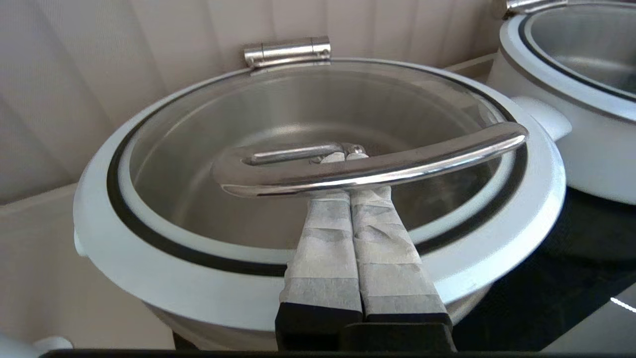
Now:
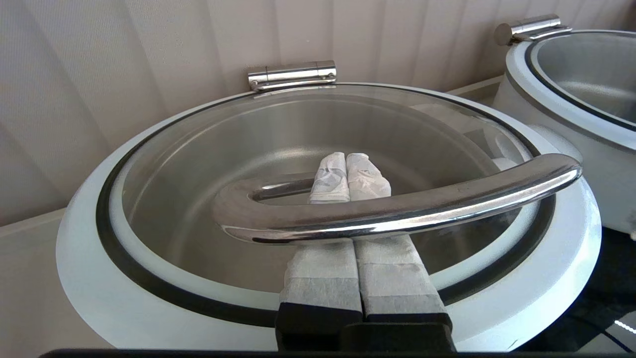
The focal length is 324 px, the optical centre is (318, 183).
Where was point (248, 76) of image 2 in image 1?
[245, 53]
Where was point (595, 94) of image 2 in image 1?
[590, 67]
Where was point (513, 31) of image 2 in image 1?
[508, 4]
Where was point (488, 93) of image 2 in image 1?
[485, 69]
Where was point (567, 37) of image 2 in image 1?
[563, 9]
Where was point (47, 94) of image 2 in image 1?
[49, 73]
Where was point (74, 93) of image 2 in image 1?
[75, 72]
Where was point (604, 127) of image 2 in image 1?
[593, 95]
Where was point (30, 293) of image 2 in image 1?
[43, 264]
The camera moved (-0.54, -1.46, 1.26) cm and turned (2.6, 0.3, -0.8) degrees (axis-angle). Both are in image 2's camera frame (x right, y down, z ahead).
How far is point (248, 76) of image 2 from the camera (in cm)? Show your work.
Same point in image 1: (245, 53)
Lens distortion: small
Without the rotation = (245, 53) rotated by (-2.6, -0.3, 0.8) degrees = (246, 69)
Shift in y = 69 − 76 = -7 px, too small to triangulate
Estimated depth ≈ 41.0 cm
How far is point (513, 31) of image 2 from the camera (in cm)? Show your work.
Same point in image 1: (508, 4)
Lens distortion: small
Without the rotation = (508, 4) rotated by (-2.6, -0.3, 0.8) degrees = (504, 26)
Shift in x = 504 − 513 = -9 px, too small to triangulate
Estimated depth ≈ 50.4 cm
